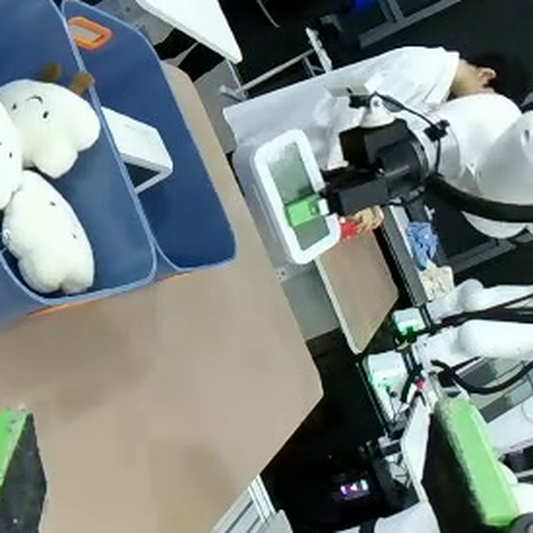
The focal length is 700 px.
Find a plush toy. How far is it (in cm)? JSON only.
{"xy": [55, 117], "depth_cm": 53.4}
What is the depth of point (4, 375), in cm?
48.3
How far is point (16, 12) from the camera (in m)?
0.58
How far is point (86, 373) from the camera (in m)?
0.57
